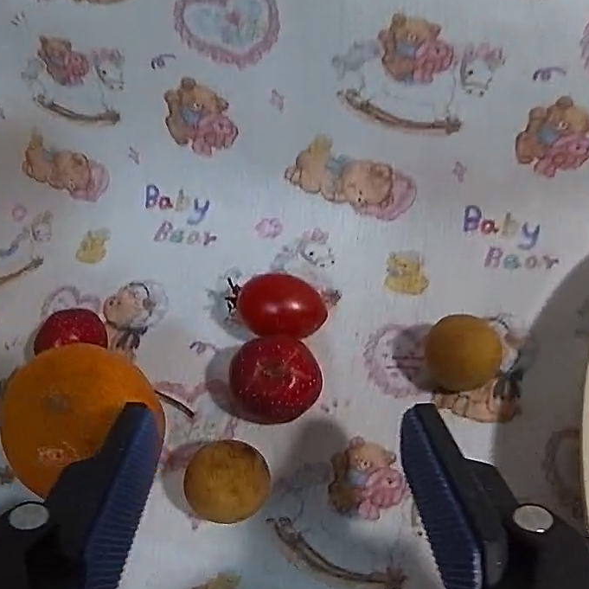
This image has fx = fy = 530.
Question: distance camera the orange seen at column 71, row 409
Answer: around 13.2 centimetres

Question: Which is at less depth: the cherry tomato seen at column 280, row 306 or the small tan fruit seen at column 225, row 482?
Answer: the small tan fruit

Question: What's the actual width across the small tan fruit seen at column 225, row 482?
Answer: around 2.4 centimetres

